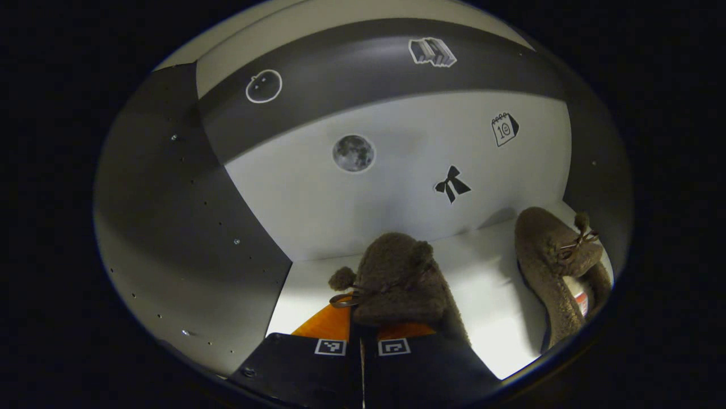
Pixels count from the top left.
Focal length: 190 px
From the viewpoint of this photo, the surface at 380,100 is 0.138 meters away.
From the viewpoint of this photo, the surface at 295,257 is 0.266 meters away.
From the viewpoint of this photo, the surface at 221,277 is 0.135 meters away.
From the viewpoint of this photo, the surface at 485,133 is 0.147 meters away.
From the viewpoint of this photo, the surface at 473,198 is 0.195 meters away.
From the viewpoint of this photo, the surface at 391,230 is 0.226 meters away.
